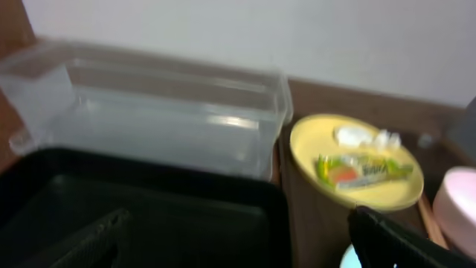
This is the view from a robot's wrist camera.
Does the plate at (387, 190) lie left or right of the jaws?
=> right
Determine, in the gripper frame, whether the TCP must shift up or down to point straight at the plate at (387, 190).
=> down
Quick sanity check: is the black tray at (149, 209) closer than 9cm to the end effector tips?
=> no
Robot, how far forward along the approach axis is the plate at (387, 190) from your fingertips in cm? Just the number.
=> 18.5
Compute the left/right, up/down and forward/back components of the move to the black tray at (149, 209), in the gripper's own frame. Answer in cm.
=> left: 9.6 / down: 11.2 / forward: 12.4
